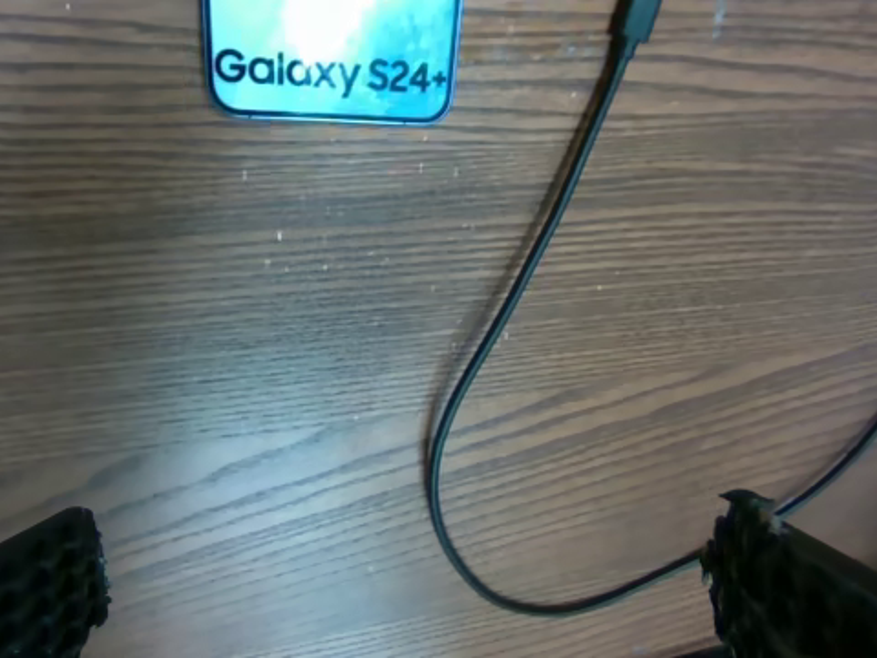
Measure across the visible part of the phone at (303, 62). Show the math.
Real size ≈ 7.5 cm
Opposite edges: (205, 62), (455, 62)
Size in pixels = 455 - 205 = 250 px
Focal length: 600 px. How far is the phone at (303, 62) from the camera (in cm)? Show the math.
Depth = focal length × real size / size in pixels = 600 × 7.5 / 250 = 18.0 cm
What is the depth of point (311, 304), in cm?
21.4
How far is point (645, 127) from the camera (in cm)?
21.5
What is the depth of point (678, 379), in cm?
26.9
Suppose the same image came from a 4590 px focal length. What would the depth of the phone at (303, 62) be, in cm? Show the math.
Depth = focal length × real size / size in pixels = 4590 × 7.5 / 250 = 137.7 cm
